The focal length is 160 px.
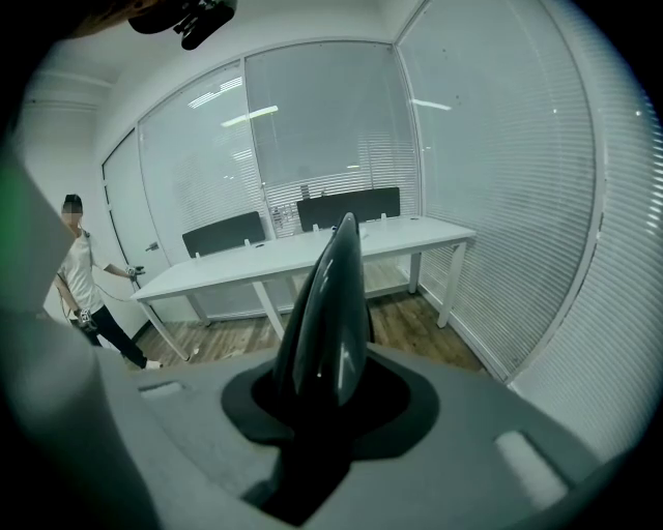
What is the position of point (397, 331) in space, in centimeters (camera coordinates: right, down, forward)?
(48.6, 51.2, 109.1)

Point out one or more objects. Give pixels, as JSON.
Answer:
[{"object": "person", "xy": [84, 278]}]

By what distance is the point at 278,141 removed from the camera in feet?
3.00

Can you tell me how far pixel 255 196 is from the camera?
1051 millimetres

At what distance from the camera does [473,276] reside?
2.548 ft

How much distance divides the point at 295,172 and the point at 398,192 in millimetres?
789

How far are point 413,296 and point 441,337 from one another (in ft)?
1.70

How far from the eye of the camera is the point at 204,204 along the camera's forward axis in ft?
3.33

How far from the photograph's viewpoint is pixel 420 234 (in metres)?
0.77

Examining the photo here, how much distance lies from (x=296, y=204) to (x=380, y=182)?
66.4cm

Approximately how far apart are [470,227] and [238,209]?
5.292ft

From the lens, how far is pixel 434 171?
0.93m

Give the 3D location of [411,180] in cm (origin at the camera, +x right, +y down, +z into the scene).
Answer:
(64.1, -69.4, 111.2)

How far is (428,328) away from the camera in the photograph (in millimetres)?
1046

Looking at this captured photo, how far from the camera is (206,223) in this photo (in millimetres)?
1076

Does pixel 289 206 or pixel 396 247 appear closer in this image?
pixel 396 247

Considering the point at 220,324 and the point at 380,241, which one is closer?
the point at 380,241

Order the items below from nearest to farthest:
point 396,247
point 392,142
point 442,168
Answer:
1. point 396,247
2. point 442,168
3. point 392,142
